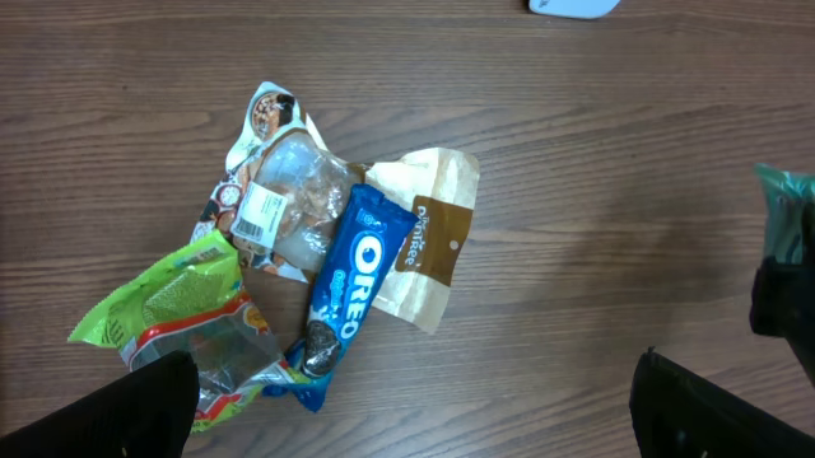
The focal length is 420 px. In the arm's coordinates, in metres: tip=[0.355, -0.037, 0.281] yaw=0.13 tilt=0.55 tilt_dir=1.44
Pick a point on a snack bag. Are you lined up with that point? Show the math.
Snack bag: pixel (182, 309)
Going straight down, the gripper lands at: (360, 294)
Error right in the image ≈ -0.132 m
Error up in the image ≈ -0.013 m
Image right, in the arm's axes = (cos(yaw), sin(yaw)) = (cos(0.13), sin(0.13)) = (0.992, 0.130)
Image up, in the arm's axes = (-sin(yaw), cos(yaw)) = (-0.130, 0.992)
Move = error right × image right + error up × image up = -0.132 × (0.992, 0.130) + (-0.013) × (-0.130, 0.992) = (-0.129, -0.030) m
Goal = tip + move = (0.355, -0.037) + (-0.129, -0.030) = (0.226, -0.067) m
Length of the move = √((-0.129)² + (-0.030)²) = 0.132 m
Lined up (within 0.02 m)? 0.132 ≥ 0.02, so no
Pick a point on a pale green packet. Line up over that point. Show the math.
Pale green packet: pixel (785, 234)
Going straight down, the gripper lands at: (360, 294)
Error right in the image ≈ 0.281 m
Error up in the image ≈ 0.048 m
Image right, in the arm's axes = (cos(yaw), sin(yaw)) = (cos(0.13), sin(0.13)) = (0.992, 0.130)
Image up, in the arm's axes = (-sin(yaw), cos(yaw)) = (-0.130, 0.992)
Move = error right × image right + error up × image up = 0.281 × (0.992, 0.130) + 0.048 × (-0.130, 0.992) = (0.273, 0.084) m
Goal = tip + move = (0.355, -0.037) + (0.273, 0.084) = (0.628, 0.047) m
Length of the move = √(0.273² + 0.084²) = 0.286 m
Already lined up (within 0.02 m)? 0.286 ≥ 0.02, so no
